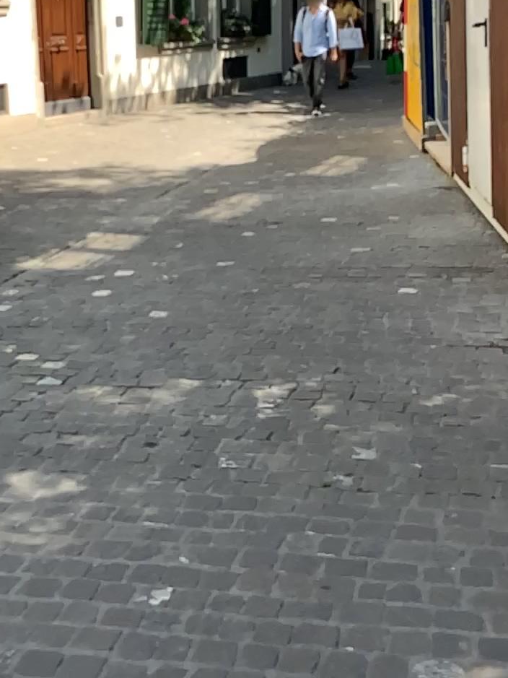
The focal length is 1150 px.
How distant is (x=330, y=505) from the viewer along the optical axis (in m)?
3.32

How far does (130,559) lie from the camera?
3.04 metres

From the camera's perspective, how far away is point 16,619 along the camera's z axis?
2.76 metres

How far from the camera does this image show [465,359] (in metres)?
4.54

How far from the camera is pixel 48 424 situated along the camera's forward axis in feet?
13.3

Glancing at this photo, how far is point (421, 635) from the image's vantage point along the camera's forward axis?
2639 mm

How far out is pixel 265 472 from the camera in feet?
11.7

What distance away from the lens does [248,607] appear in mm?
2779

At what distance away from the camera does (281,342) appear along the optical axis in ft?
16.0
